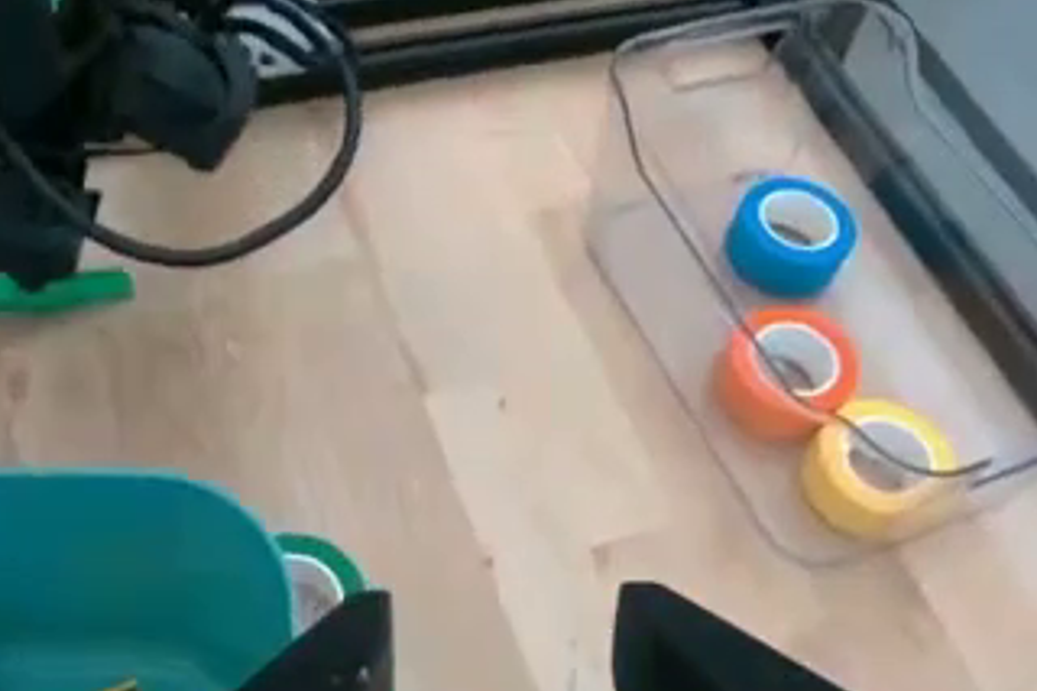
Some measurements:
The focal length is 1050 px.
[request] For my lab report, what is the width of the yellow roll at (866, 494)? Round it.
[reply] Close to 7 centimetres.
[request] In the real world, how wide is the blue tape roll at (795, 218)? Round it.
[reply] It's about 6 centimetres across.
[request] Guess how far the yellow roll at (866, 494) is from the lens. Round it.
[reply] I'd estimate 47 centimetres.
